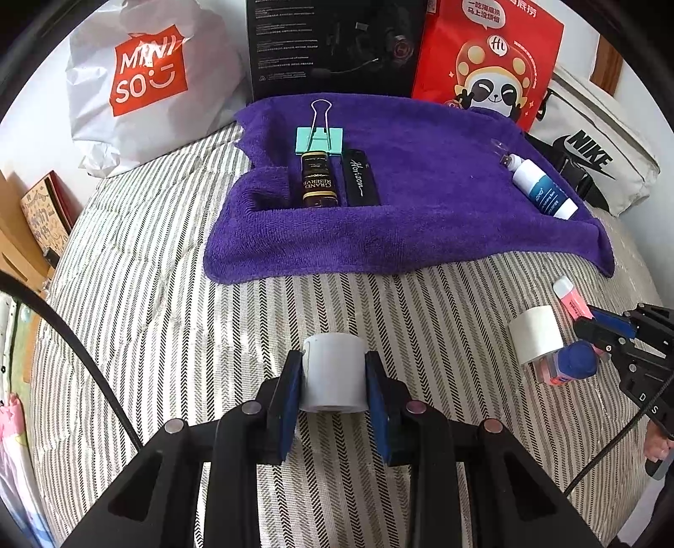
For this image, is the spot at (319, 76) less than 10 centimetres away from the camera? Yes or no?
No.

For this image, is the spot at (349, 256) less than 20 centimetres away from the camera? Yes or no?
Yes.

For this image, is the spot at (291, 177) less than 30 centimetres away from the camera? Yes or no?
Yes.

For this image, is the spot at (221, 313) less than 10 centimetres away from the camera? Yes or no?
No.

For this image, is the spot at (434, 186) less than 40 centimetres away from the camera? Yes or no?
Yes.

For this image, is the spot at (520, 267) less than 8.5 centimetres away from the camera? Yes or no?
No.

